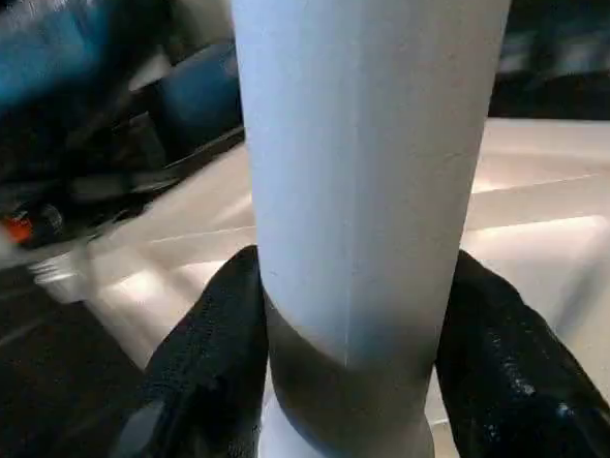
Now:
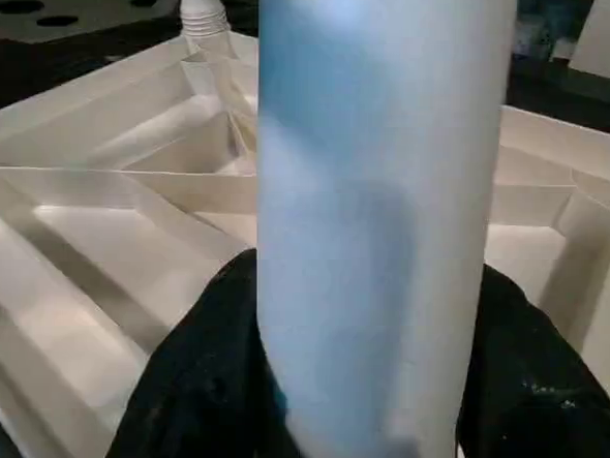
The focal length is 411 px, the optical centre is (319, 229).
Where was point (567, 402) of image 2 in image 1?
on the gripper
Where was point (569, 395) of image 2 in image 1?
on the gripper
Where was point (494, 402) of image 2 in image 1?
on the gripper
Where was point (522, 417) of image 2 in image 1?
on the gripper
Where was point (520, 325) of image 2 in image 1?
on the gripper
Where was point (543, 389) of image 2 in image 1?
on the gripper
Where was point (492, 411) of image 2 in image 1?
on the gripper
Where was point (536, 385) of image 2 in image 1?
on the gripper
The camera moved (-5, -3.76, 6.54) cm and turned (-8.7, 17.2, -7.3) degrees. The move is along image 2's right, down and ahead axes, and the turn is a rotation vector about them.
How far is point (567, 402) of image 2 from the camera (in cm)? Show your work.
In image 1: it moves with the camera, so can't triangulate
Depth by eye ≈ 5.8 cm
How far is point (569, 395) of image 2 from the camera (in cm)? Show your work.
In image 1: it moves with the camera, so can't triangulate
Depth by eye ≈ 5.8 cm
